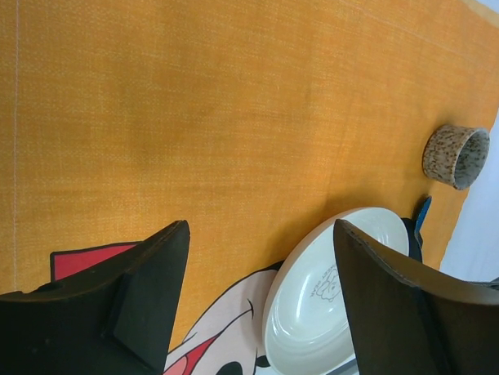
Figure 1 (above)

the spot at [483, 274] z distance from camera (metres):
0.60
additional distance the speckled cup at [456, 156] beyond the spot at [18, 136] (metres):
0.16
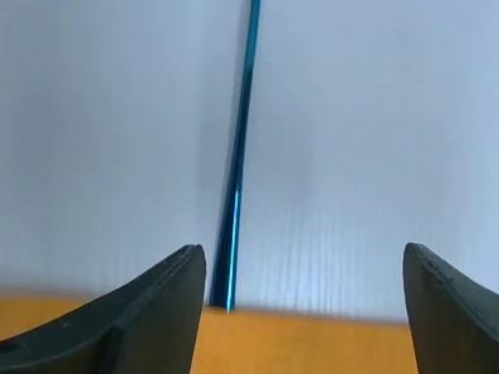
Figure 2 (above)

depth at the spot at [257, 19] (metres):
0.22
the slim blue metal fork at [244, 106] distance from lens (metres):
0.22
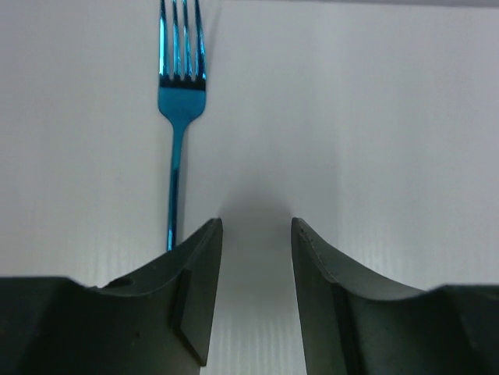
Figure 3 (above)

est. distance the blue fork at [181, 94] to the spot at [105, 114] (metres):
0.04
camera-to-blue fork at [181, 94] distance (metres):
0.15
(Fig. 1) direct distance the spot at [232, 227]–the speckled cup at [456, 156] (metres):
0.25
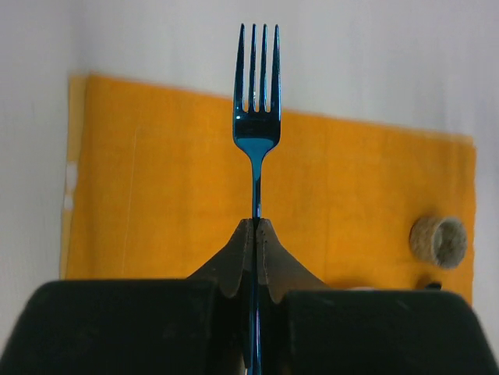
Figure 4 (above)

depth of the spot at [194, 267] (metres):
0.32
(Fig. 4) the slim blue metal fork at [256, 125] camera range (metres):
0.14
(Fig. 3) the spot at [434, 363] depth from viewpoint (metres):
0.04
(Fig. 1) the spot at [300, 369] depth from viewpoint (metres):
0.34
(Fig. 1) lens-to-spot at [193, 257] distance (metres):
0.24
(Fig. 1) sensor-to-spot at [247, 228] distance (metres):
0.26
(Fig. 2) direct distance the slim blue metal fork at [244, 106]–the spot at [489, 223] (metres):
0.15
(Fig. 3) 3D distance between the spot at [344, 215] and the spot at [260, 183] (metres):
0.05
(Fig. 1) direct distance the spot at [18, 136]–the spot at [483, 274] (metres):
0.75
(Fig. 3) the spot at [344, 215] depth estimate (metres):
0.15
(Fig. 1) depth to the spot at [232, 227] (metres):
0.25
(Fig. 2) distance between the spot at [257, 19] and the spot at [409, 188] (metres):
0.11
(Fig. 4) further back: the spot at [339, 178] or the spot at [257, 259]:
spot at [339, 178]
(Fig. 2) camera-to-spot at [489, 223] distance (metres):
0.26
